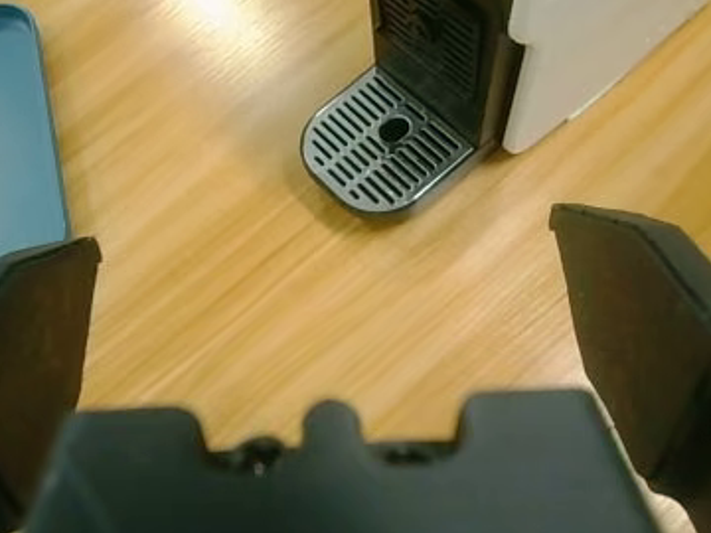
Q1. How far away from the viewer does the spot at pixel <194, 222> sit (meters)? Round it.
A1. About 0.36 meters.

Q2. which one is more distant the spot at pixel <611, 44> or the spot at pixel <12, 239>
A2. The spot at pixel <12, 239>.

Q3. please estimate depth for the spot at pixel <504, 125>
I need it in meters. Round it.
A3. About 0.32 meters.

Q4. How far is the spot at pixel <360, 498> to the spot at pixel <504, 125> (meters)? Round it.
A4. About 0.30 meters.

Q5. What's the camera depth reading for the spot at pixel <360, 498> (meters)? Round it.
A5. About 0.05 meters.

